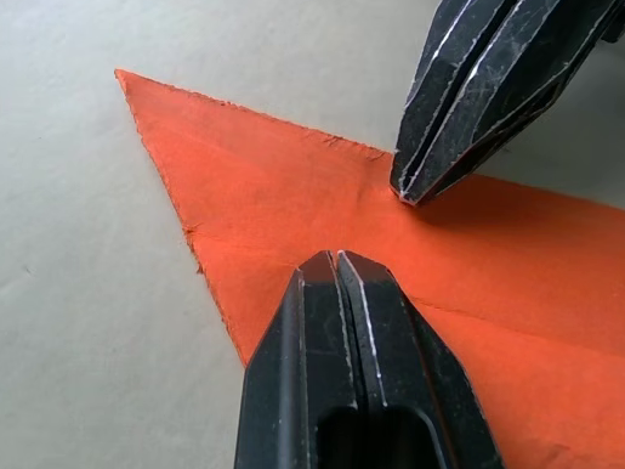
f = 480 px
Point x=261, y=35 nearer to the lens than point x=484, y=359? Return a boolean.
False
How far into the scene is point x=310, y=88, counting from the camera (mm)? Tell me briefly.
131 mm.
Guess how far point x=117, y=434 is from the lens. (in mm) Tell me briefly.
89 mm, roughly.
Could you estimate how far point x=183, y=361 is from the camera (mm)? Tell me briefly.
I'd say 95 mm.
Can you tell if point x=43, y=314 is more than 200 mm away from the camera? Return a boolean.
False
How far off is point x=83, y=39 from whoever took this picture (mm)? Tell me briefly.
141 mm or so.
